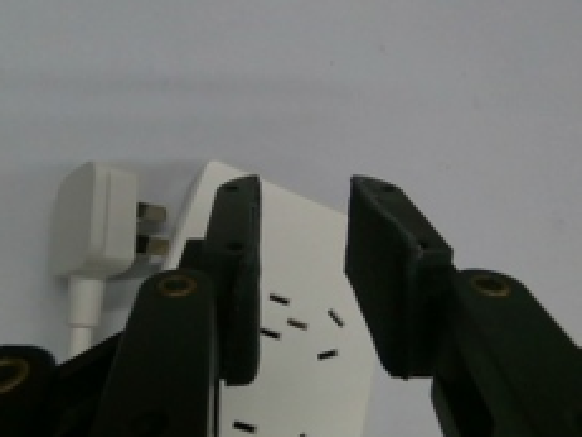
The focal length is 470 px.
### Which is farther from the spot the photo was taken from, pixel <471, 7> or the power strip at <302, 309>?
Pixel <471, 7>, I'd say.

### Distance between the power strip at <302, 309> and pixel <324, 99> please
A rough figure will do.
Close to 109 millimetres.

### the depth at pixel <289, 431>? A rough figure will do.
The camera is 156 millimetres from pixel <289, 431>.

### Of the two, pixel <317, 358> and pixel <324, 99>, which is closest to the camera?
It looks like pixel <317, 358> is nearer.

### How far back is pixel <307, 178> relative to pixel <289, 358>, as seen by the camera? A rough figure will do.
50 millimetres.

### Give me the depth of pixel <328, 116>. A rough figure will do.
About 226 millimetres from the camera.

